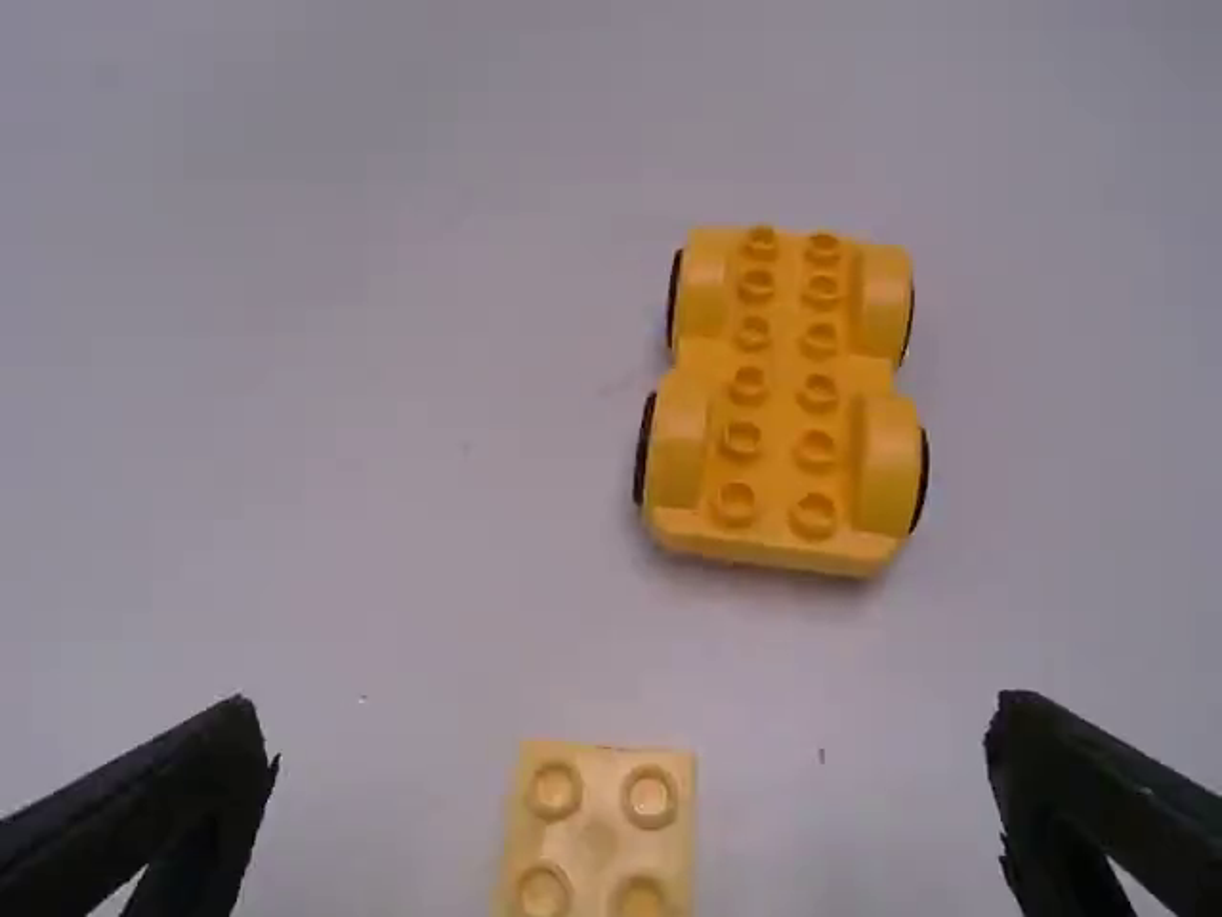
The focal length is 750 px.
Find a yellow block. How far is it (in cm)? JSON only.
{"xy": [600, 816], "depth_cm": 12.7}
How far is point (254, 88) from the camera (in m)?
0.285
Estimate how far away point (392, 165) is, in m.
0.256
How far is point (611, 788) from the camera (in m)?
0.129
